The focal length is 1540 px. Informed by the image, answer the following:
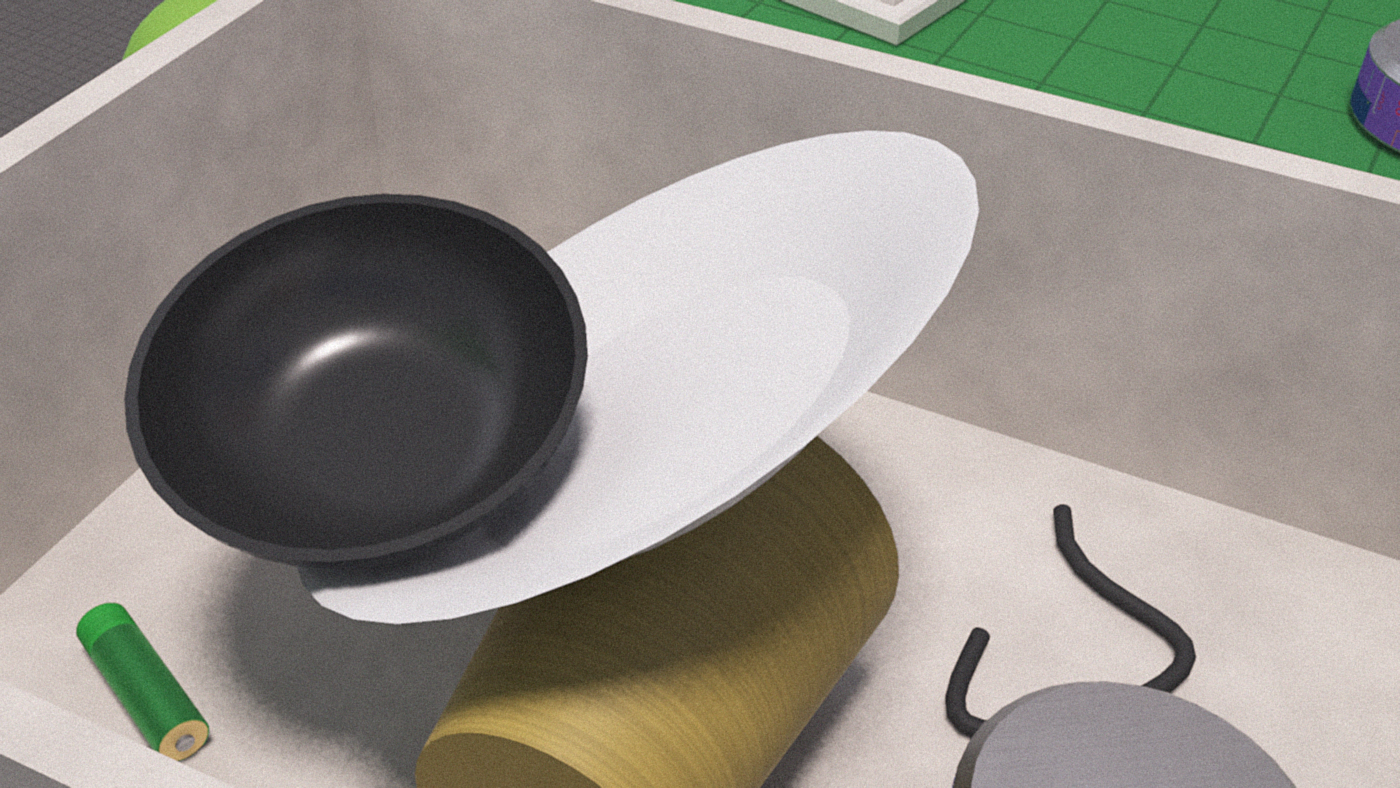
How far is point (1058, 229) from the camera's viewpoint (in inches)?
17.66

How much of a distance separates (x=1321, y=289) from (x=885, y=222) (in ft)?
0.457

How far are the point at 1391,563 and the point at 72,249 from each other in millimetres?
392

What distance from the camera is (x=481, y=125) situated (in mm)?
520

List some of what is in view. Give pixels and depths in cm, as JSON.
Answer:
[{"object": "bowl", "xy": [357, 380], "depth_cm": 38.8}]

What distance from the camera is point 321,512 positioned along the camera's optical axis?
14.38 inches

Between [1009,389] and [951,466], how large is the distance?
0.031m

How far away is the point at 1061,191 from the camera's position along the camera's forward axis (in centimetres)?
44.1

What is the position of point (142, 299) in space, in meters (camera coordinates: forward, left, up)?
(0.454, 0.164, 0.028)

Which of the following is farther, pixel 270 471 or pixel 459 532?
pixel 270 471

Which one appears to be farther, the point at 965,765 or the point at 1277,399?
the point at 1277,399

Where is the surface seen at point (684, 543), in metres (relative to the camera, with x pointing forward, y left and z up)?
(0.346, 0.003, -0.033)

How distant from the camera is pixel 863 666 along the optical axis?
1.404 ft

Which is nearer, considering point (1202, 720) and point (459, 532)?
point (459, 532)

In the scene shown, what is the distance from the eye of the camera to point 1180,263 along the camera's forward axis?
43.8 cm

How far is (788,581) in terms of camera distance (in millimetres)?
352

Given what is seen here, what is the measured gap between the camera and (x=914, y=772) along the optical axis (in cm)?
40.2

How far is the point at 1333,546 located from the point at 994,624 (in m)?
0.114
